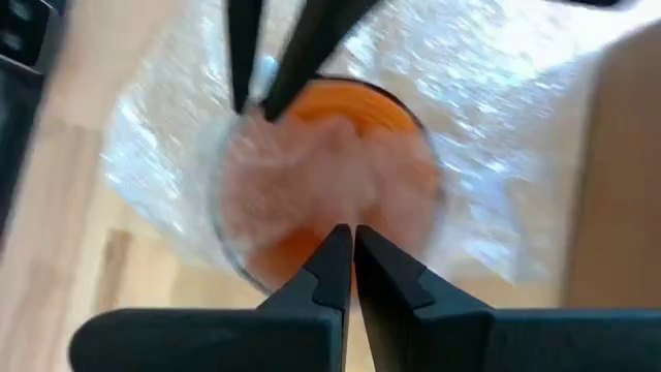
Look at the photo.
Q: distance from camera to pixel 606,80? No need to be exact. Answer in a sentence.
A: The z-distance from the camera to pixel 606,80 is 9in.
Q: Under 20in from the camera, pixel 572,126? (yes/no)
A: Yes
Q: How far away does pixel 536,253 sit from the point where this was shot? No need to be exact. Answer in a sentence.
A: Pixel 536,253 sits 10in from the camera.
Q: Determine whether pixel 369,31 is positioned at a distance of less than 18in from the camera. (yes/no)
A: Yes
